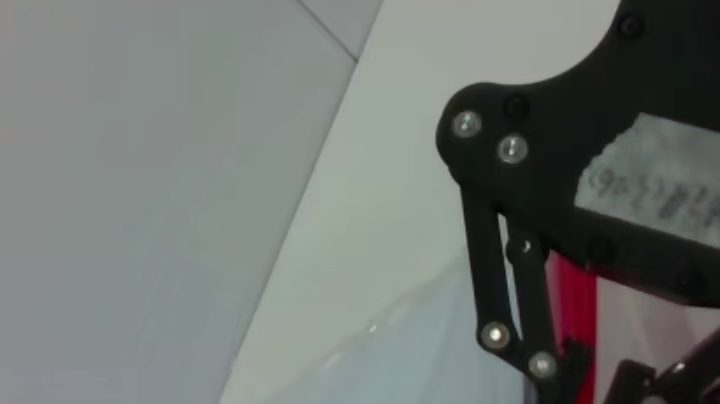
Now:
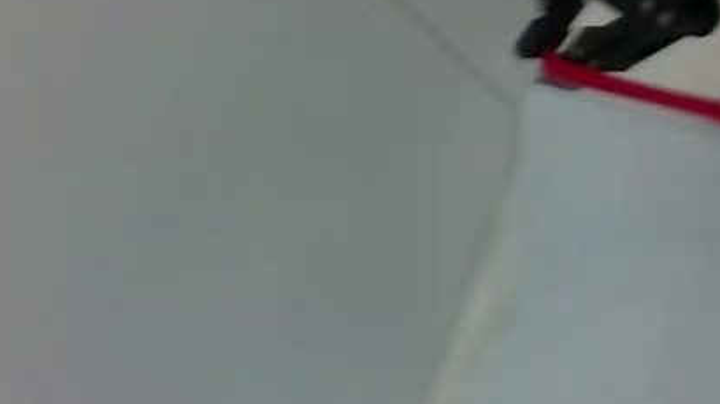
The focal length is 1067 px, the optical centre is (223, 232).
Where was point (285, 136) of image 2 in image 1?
[106, 63]
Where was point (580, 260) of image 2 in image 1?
[400, 197]
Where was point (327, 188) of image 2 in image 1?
[151, 120]
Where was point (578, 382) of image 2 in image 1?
[396, 318]
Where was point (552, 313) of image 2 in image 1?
[372, 250]
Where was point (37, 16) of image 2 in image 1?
out of view
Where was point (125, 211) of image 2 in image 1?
out of view
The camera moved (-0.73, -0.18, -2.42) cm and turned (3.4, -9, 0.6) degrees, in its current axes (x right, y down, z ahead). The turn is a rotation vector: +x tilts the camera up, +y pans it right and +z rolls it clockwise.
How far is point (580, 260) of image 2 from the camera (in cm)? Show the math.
Same point in image 1: (400, 197)
Lens distortion: small
With the camera's turn undone = (400, 197) rotated by (-3.4, 9, -0.6) degrees = (578, 258)
Disparity in x = 578 - 580 = -2 px, too small to triangulate
Estimated depth ~ 56.5 cm
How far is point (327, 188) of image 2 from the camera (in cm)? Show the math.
Same point in image 1: (151, 120)
Lens distortion: small
With the camera's turn undone = (151, 120) rotated by (-3.4, 9, -0.6) degrees = (318, 184)
Disparity in x = 318 - 327 = -9 px, too small to triangulate
Estimated depth ~ 61.4 cm
